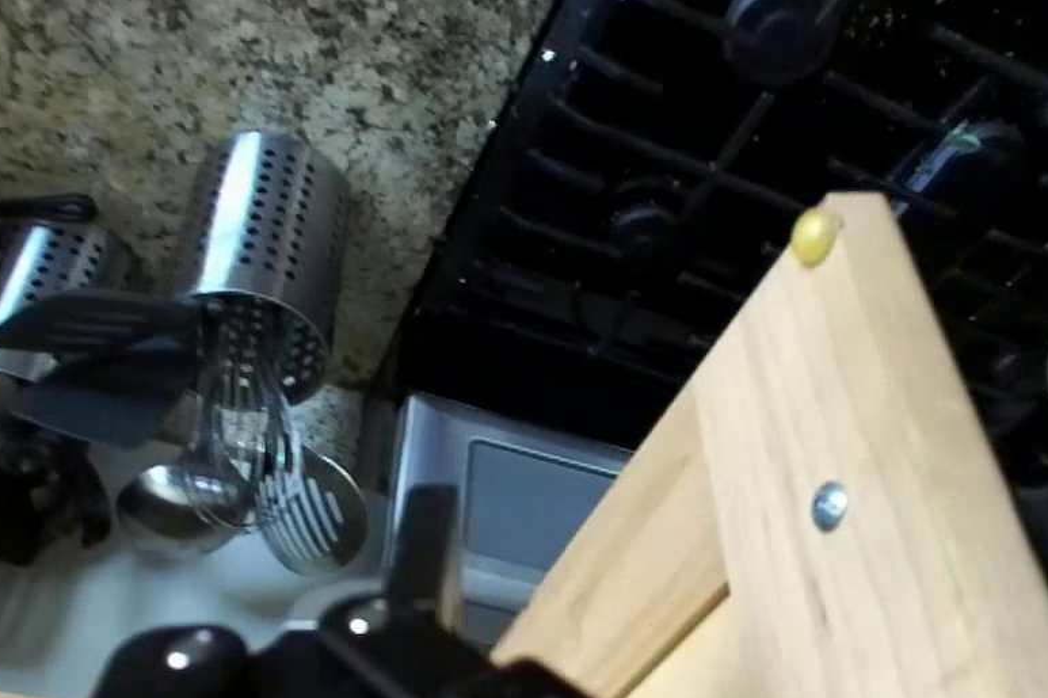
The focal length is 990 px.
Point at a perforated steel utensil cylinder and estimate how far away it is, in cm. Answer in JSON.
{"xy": [269, 213], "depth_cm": 68.7}
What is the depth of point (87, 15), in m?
0.68
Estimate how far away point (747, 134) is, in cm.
74.7
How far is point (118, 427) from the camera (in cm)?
57.1
